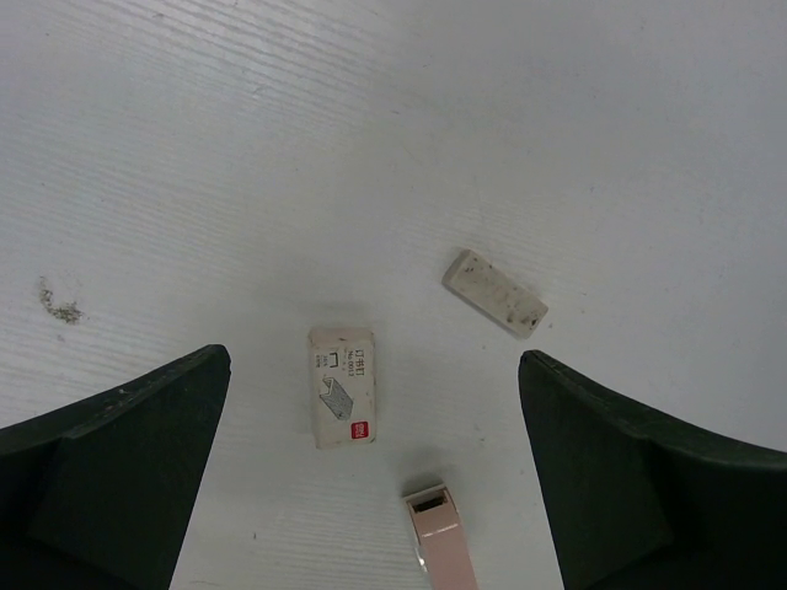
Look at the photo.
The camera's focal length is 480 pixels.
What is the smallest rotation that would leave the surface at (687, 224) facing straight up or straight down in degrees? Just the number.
0
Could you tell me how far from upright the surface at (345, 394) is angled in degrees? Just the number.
88
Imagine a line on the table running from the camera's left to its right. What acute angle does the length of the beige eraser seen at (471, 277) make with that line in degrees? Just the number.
35
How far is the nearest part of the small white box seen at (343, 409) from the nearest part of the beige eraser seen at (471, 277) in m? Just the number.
0.04
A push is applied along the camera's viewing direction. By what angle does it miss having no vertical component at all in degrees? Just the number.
72
